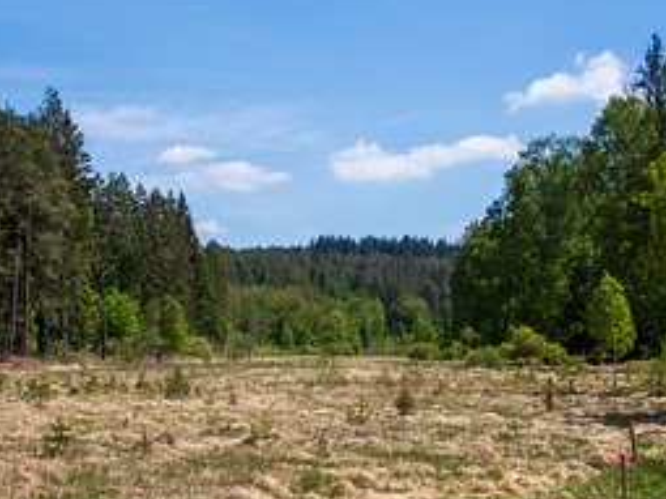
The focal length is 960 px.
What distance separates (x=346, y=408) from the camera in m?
34.6

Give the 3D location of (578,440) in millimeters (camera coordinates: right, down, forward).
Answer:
(6387, 5055, 25990)

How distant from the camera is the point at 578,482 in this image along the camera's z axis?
2007cm

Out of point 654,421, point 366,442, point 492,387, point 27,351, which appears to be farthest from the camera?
point 27,351

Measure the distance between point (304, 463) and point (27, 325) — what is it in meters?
55.6

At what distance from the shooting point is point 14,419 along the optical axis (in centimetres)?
2805

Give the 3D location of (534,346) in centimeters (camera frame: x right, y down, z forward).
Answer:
(1265, 625, 6293)

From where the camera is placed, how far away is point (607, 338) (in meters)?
48.6

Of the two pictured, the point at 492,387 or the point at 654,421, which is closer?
the point at 654,421

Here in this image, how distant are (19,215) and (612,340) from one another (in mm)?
40629

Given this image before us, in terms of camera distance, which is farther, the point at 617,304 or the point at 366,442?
the point at 617,304

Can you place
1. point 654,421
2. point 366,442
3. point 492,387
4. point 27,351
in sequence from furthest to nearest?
1. point 27,351
2. point 492,387
3. point 654,421
4. point 366,442

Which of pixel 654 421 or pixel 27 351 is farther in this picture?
pixel 27 351

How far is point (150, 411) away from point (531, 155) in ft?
171

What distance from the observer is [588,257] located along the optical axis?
7349 cm

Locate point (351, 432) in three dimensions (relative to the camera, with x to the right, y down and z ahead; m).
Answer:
(0.49, 5.33, 27.93)

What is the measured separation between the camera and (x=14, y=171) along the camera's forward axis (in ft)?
203

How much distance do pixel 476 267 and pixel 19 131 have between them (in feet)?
126

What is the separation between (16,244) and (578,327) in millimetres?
41694

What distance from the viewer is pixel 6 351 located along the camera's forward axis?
208 ft

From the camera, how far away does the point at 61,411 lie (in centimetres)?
3115

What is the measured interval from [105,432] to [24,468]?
667 cm

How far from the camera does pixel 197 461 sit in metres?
21.8
